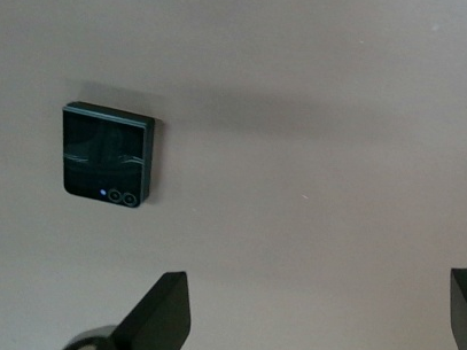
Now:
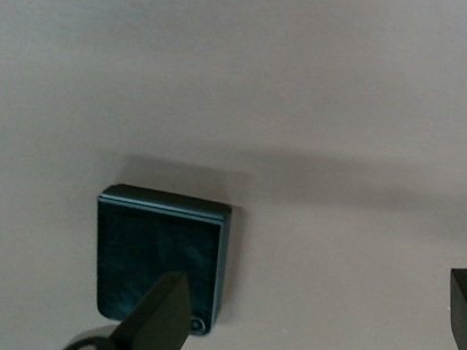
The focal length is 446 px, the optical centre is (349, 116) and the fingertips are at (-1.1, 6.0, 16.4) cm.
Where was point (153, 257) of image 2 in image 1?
[100, 150]
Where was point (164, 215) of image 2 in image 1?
[106, 120]
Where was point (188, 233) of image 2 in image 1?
[122, 133]
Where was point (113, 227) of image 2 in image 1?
[73, 128]
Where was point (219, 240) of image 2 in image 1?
[143, 139]
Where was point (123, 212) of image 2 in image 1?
[79, 118]
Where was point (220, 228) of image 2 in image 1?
[144, 131]
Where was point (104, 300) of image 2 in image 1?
[69, 180]
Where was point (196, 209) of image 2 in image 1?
[129, 118]
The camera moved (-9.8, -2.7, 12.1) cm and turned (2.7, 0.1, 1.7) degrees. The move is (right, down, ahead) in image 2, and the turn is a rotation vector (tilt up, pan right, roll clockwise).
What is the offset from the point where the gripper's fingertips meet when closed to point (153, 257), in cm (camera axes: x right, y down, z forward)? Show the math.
In image 1: (100, 150)
Lens distortion: small
Without the rotation = (100, 150) rotated by (-2.7, -0.1, -1.7) degrees = (99, 179)
Disparity in y = 179 − 257 = -78 px
Pixels from centre = 179 − 116 = 63 px
Depth = (focal length × move down − pixels from centre × move ahead) ÷ disparity = (446 × (-2.7) − 63 × 12.1) ÷ (-78) = (-1204.2 − 762.3) ÷ (-78) = -1966.5 ÷ (-78) = 25.2 cm
Right of the camera = (x − centre x) × depth ÷ focal length = (153 − 349) × 25.2 ÷ 446 = -11.1 cm
Down from the camera = (y − centre y) × depth ÷ focal length = (257 − 116) × 25.2 ÷ 446 = 8.0 cm
From the fingertips = (right, down, depth) − fingertips = (-11.1, 8.0, 25.2) − (-1.1, 6.0, 16.4) = (-10.0, 2.0, 8.8) cm
If I closed now, would that point be between the fingertips? no
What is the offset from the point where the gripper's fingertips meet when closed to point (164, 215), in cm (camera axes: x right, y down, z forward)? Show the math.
In image 1: (106, 120)
Lens distortion: small
Without the rotation = (106, 120) rotated by (-2.7, -0.1, -1.7) degrees = (105, 148)
Disparity in y = 148 − 215 = -67 px
Pixels from centre = 148 − 116 = 32 px
Depth = (focal length × move down − pixels from centre × move ahead) ÷ disparity = (446 × (-2.7) − 32 × 12.1) ÷ (-67) = (-1204.2 − 387.2) ÷ (-67) = -1591.4 ÷ (-67) = 23.8 cm
Right of the camera = (x − centre x) × depth ÷ focal length = (164 − 349) × 23.8 ÷ 446 = -9.9 cm
Down from the camera = (y − centre y) × depth ÷ focal length = (215 − 116) × 23.8 ÷ 446 = 5.3 cm
From the fingertips = (right, down, depth) − fingertips = (-9.9, 5.3, 23.8) − (-1.1, 6.0, 16.4) = (-8.8, -0.7, 7.4) cm
If I closed now, would that point be between the fingertips? no
